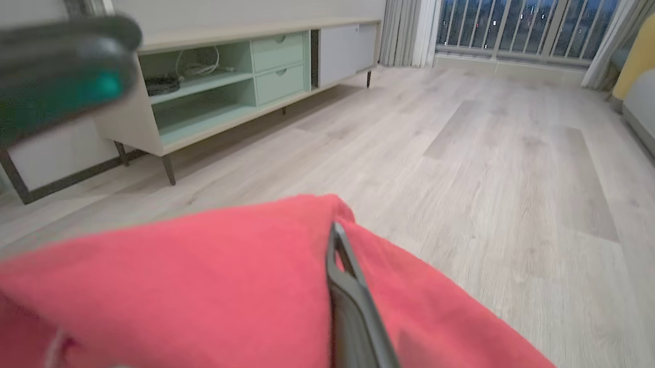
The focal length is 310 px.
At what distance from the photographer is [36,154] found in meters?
1.140

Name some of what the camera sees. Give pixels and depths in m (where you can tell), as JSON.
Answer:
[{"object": "red garment", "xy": [198, 296]}, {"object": "low sideboard", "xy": [217, 83], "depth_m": 1.311}]

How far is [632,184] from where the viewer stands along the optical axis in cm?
136.3

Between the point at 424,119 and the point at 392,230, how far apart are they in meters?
1.212

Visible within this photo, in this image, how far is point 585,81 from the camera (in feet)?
9.934

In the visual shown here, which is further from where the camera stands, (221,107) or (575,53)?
(575,53)

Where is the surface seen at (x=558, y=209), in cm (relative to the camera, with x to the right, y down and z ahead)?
(86.5, 9.8, 118.7)

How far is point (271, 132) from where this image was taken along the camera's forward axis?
5.904 ft

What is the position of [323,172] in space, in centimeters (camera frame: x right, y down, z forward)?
(-1.9, -4.8, 139.4)

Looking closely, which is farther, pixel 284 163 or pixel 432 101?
pixel 432 101

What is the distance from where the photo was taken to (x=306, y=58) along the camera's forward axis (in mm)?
1781

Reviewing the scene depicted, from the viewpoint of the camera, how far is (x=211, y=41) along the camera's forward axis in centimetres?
123.0

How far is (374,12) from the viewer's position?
322.1 cm

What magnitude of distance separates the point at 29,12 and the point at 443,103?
2.347 m

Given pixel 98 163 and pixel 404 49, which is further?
pixel 404 49

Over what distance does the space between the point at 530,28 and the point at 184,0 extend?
3503 mm

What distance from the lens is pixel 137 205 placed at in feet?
3.761

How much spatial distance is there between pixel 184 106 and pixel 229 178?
1.772 ft
